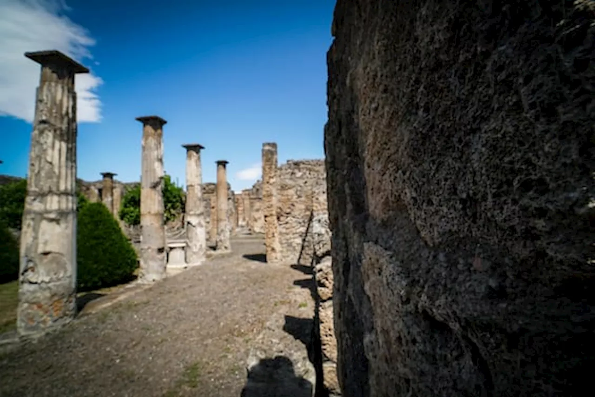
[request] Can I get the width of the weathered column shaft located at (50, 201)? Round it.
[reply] 0.6 m
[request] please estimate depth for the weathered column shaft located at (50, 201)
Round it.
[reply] 4.7 m
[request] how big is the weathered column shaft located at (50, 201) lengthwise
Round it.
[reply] 3.5 m
